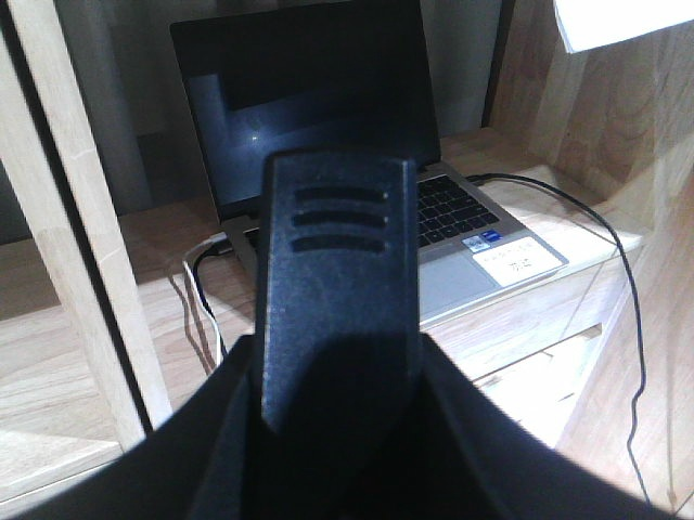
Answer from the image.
Pixel x=410, y=174 — depth, in centimeters?
=> approximately 9.9 centimetres
Please determine whether pixel x=681, y=121 is closer to the camera than pixel x=287, y=238.
=> nope
What distance is pixel x=640, y=56 from the camera at, in centimeters?
=> approximately 56.5 centimetres
From this vantage point, how far off is pixel x=683, y=151, in centimeters?
=> approximately 55.3 centimetres
